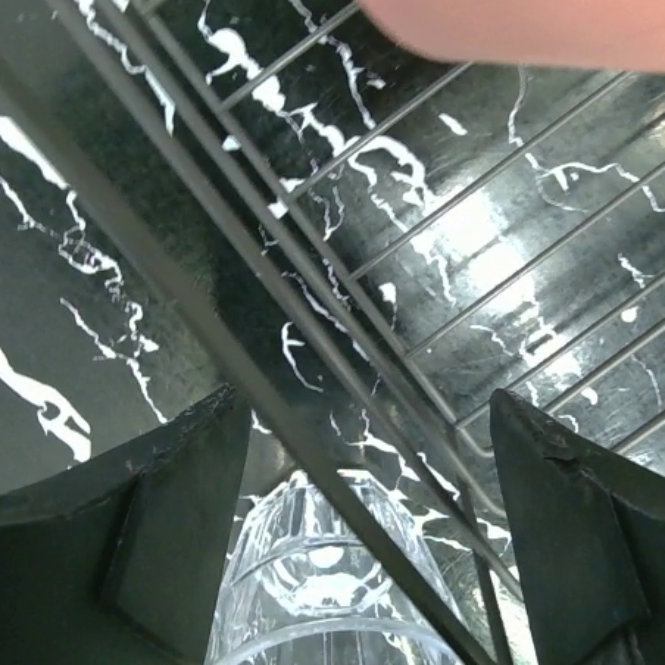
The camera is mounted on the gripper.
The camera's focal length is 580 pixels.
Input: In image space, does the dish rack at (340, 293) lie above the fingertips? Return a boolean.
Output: True.
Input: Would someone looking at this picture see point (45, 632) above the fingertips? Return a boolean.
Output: False.
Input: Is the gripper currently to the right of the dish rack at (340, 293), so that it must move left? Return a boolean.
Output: true
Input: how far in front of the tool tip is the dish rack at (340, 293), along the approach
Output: The dish rack at (340, 293): 56 mm.
